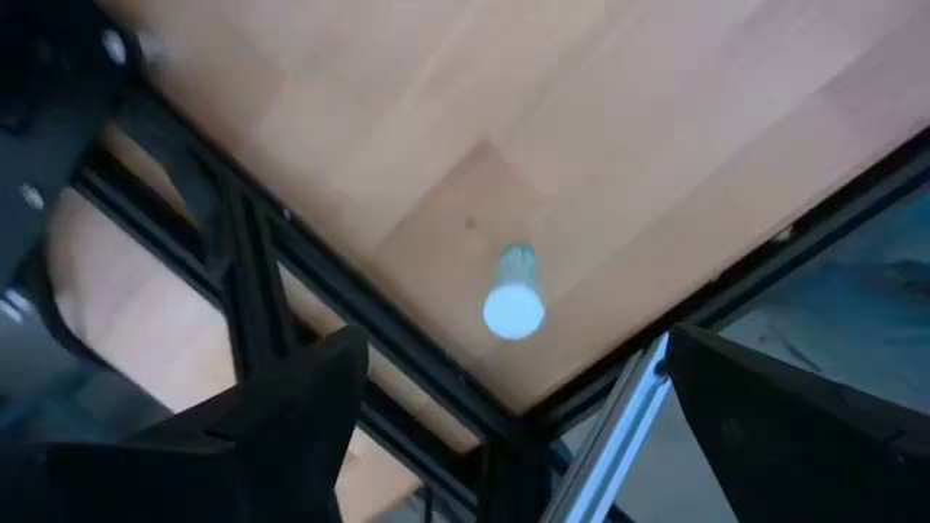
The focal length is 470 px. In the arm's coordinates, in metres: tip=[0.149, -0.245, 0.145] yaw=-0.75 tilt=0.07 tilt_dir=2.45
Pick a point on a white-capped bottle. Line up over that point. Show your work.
White-capped bottle: at (512, 297)
Where the gripper would land: (510, 202)
Gap right in the picture ≈ 0.001 m
Gap up in the picture ≈ -0.029 m
Picture right, in the arm's axes = (cos(yaw), sin(yaw)) = (cos(-0.75), sin(-0.75)) = (0.732, -0.682)
Picture up, in the arm's axes = (-sin(yaw), cos(yaw)) = (0.682, 0.732)
Move = gap right * picture right + gap up * picture up = 0.001 * (0.732, -0.682) + (-0.029) * (0.682, 0.732) = (-0.019, -0.022) m
Goal = tip + move = (0.149, -0.245) + (-0.019, -0.022) = (0.130, -0.267) m
Length of the move = sqrt((-0.019)^2 + (-0.022)^2) = 0.029 m
Lined up before moving (within 0.02 m)? 0.029 >= 0.02, so no
